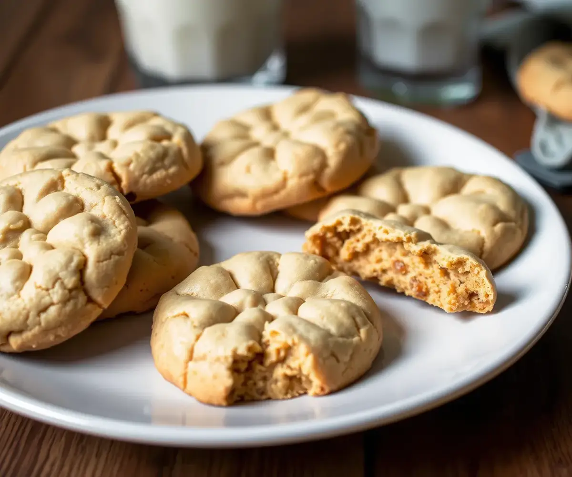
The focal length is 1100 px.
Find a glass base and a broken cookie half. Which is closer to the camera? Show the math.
Glass base: at (257, 79), depth: about 51.3 cm
Broken cookie half: at (404, 260), depth: about 35.3 cm
Depths: 35.3 < 51.3
Answer: broken cookie half
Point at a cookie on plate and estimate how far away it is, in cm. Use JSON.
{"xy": [445, 209], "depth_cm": 37.5}
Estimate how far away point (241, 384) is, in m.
0.316
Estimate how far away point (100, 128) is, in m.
0.396
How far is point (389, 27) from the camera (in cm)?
49.5
